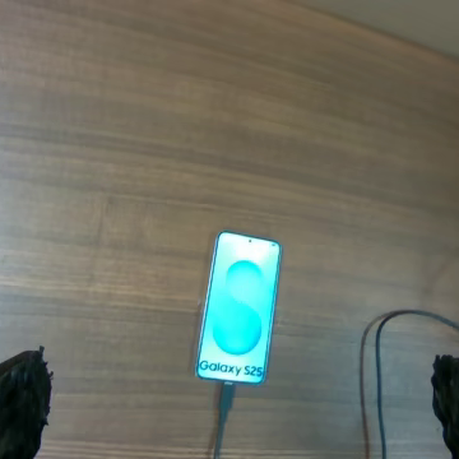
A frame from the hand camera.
the phone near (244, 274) sideways correction (cm): left 0.5
depth reading for the phone (cm): 42.7
